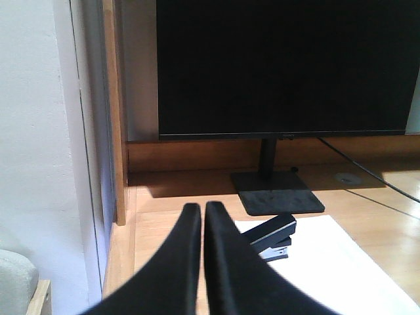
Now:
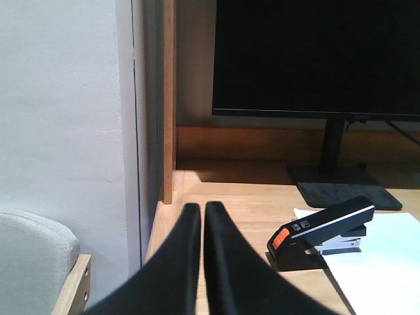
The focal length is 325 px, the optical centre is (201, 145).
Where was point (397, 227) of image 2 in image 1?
[319, 229]
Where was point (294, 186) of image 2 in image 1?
[237, 195]
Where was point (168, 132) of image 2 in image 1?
[118, 162]
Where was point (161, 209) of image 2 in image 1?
[116, 231]
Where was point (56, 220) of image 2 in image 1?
[12, 250]
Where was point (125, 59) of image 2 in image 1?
[72, 95]
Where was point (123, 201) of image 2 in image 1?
[78, 227]
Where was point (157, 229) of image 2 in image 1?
[113, 252]
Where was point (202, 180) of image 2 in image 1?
[153, 196]
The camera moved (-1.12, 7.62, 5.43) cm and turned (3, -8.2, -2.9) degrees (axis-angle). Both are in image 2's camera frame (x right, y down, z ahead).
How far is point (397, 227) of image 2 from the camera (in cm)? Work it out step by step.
Same point in image 1: (319, 229)
Lens distortion: small
Without the rotation = (319, 229) rotated by (-3, 8.2, 2.9) degrees = (372, 261)
Disparity in y = 261 - 227 = 34 px
Pixels from centre = 261 - 145 = 116 px
Depth = (focal length * move down - pixels from centre * move ahead) / disparity = (325 * 7.62 - 116 * 5.43) / 34 = (2476.5 - 629.88) / 34 = 1846.62 / 34 = 54.3 cm
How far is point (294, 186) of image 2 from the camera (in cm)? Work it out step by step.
Same point in image 1: (237, 195)
Lens distortion: small
Without the rotation = (237, 195) rotated by (-3, 8.2, 2.9) degrees = (283, 217)
Disparity in y = 217 - 186 = 31 px
Pixels from centre = 217 - 145 = 72 px
Depth = (focal length * move down - pixels from centre * move ahead) / disparity = (325 * 7.62 - 72 * 5.43) / 31 = (2476.5 - 390.96) / 31 = 2085.54 / 31 = 67.3 cm
